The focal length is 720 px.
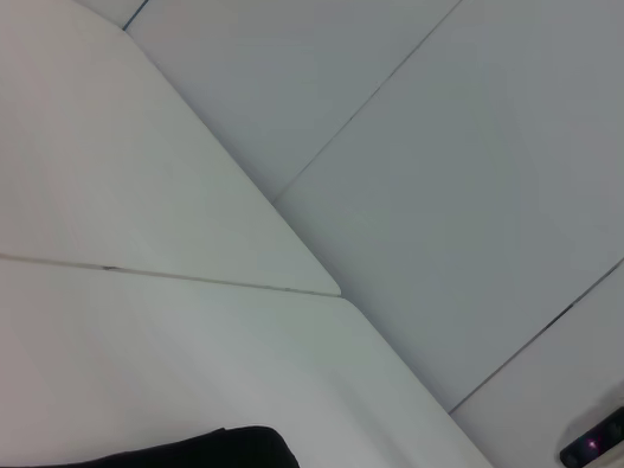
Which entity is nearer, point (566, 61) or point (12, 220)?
point (12, 220)

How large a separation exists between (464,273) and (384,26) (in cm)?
33.6

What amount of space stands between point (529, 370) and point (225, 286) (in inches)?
15.59

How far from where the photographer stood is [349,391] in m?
0.69

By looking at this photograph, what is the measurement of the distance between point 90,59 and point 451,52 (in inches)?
17.37

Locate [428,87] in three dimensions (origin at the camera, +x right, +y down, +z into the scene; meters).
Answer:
(0.146, -0.186, 0.916)

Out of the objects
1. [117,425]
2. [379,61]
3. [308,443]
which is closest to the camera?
[117,425]

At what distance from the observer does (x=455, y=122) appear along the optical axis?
2.949ft

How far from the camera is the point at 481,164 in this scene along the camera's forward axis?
34.75 inches

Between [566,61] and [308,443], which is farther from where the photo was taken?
[566,61]

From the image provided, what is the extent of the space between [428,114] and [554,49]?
163 mm

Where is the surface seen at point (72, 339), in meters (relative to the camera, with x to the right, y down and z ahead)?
(-0.141, 0.062, 0.426)

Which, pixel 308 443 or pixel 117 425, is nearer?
pixel 117 425

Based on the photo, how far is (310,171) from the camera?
0.98 m

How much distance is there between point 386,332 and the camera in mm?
915

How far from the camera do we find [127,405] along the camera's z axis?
16.42 inches

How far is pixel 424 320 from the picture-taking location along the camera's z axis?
899 mm

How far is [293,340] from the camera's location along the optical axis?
0.68 m

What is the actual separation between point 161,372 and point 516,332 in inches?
20.17

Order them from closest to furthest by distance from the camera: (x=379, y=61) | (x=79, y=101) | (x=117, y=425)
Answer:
1. (x=117, y=425)
2. (x=79, y=101)
3. (x=379, y=61)

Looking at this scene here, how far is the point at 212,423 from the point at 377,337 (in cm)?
44.9

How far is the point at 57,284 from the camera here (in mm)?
459

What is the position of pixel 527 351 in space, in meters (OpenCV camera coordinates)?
(0.251, 0.137, 0.847)
